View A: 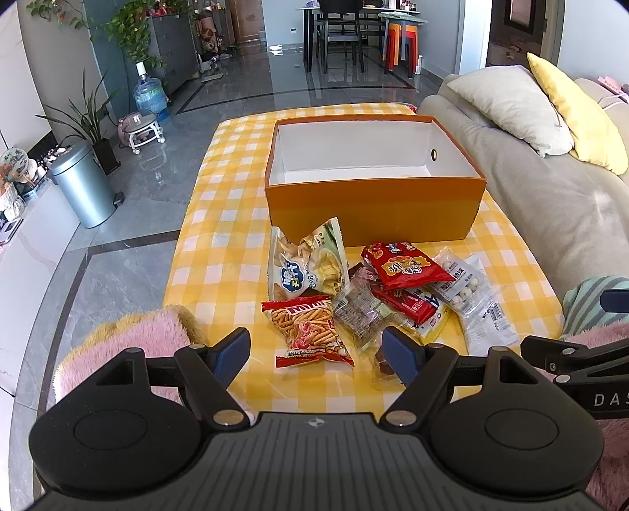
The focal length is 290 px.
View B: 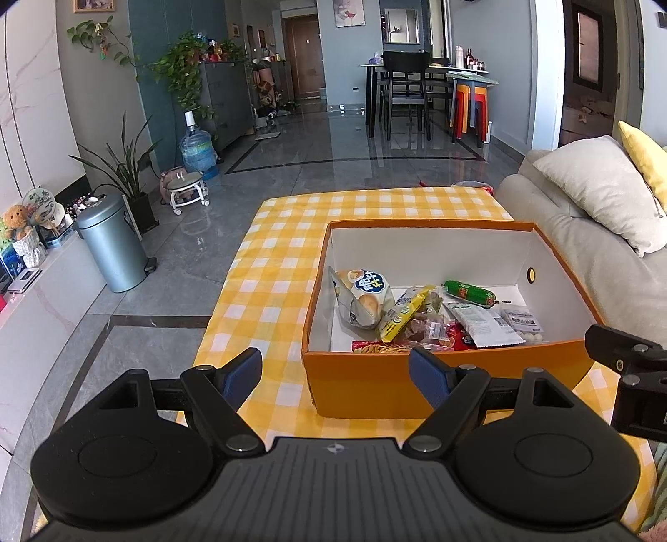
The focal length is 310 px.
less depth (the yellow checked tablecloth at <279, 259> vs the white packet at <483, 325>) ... The white packet
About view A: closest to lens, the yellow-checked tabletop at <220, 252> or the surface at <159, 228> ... The yellow-checked tabletop at <220, 252>
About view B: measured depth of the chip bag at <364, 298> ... 13.3 in
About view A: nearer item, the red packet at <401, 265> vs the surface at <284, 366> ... The surface at <284, 366>
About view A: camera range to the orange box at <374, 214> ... 14.5 in
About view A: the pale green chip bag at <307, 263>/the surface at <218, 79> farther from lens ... The surface at <218, 79>
